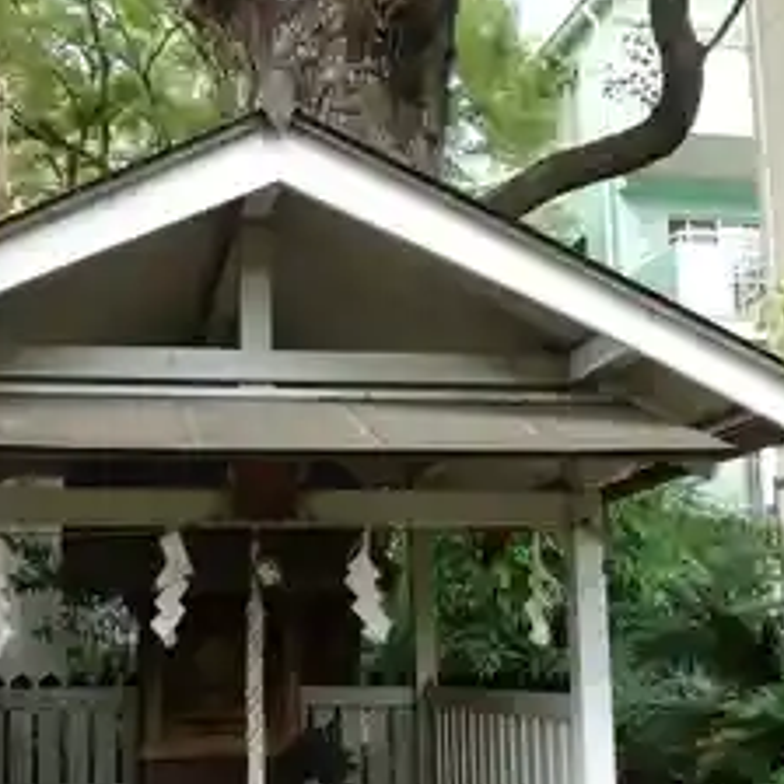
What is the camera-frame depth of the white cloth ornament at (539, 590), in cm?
503.5
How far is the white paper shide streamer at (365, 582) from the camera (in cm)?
468.0
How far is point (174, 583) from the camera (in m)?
4.45
